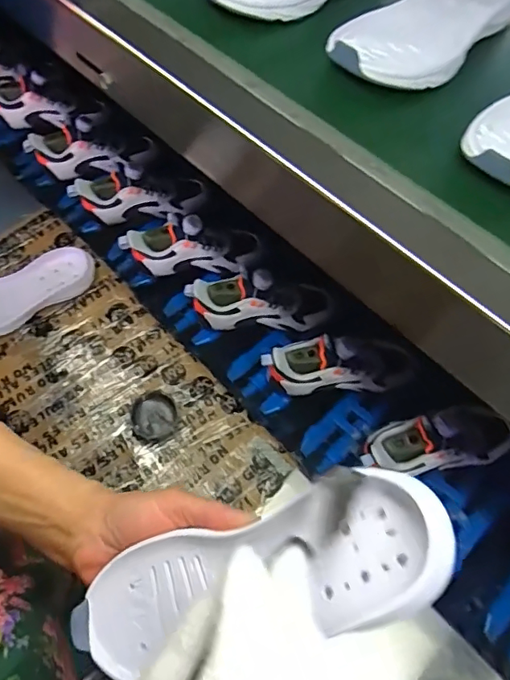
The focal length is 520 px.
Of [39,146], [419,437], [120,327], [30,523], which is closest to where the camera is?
[30,523]

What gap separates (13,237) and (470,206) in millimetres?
650

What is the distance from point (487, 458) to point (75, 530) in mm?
538

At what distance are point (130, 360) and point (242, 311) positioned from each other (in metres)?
0.166

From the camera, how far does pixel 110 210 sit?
0.798m

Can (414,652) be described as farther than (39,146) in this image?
Yes

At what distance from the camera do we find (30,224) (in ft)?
2.573

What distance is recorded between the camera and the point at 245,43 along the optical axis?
1.547 feet

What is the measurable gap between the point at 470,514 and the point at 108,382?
49.2 centimetres

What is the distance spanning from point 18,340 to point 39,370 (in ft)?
0.197

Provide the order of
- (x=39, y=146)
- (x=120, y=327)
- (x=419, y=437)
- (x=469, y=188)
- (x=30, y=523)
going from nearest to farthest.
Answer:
(x=30, y=523)
(x=469, y=188)
(x=419, y=437)
(x=120, y=327)
(x=39, y=146)

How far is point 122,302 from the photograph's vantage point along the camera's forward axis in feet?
2.433

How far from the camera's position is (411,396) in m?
0.738

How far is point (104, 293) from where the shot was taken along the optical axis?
741 mm

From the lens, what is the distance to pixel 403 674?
1019mm

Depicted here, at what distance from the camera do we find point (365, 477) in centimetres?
29.4

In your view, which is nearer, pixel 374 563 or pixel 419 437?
pixel 374 563

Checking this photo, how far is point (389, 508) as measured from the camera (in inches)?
11.79

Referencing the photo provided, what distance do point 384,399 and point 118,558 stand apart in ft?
1.623

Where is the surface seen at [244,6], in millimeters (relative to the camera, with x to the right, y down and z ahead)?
(-9, -287, 435)

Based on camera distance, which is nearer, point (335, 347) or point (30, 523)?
point (30, 523)

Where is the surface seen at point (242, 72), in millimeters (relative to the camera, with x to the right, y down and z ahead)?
(-11, -222, 423)

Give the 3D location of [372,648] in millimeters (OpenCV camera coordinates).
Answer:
(217, 577, 1043)
